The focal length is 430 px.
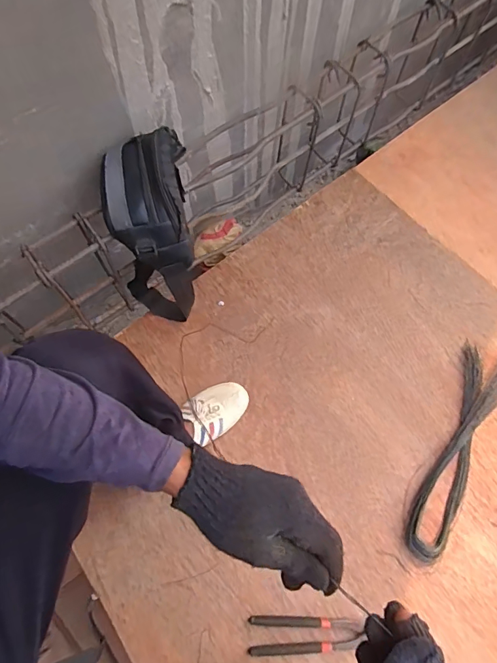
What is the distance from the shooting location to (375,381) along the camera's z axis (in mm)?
884

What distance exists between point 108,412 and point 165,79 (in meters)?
0.630

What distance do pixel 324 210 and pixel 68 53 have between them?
65.0 cm

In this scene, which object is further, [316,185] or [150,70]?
[316,185]

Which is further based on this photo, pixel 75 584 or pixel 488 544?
pixel 75 584

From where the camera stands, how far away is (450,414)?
0.851 metres

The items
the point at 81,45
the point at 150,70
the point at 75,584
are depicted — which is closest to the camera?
the point at 81,45

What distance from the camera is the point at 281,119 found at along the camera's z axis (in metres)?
0.961

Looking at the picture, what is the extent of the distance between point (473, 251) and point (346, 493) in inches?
25.43

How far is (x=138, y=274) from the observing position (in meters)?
0.857

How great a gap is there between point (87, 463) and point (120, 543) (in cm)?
53.1

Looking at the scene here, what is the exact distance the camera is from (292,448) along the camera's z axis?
0.843m

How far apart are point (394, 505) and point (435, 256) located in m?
0.574

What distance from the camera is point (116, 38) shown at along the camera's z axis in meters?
0.648

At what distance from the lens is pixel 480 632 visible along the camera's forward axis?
0.718m

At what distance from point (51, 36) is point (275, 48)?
44.9 centimetres

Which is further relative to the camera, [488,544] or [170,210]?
[488,544]

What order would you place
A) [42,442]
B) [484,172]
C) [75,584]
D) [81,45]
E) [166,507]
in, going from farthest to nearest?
1. [484,172]
2. [75,584]
3. [166,507]
4. [81,45]
5. [42,442]

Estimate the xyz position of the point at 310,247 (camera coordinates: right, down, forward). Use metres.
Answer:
(0.147, -0.200, 1.024)

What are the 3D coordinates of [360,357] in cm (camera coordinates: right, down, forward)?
(23.6, 5.6, 90.5)

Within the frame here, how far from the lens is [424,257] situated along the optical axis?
3.329 feet

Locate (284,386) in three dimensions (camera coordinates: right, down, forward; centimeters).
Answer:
(7.3, 11.4, 88.7)

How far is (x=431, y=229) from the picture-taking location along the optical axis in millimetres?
1048
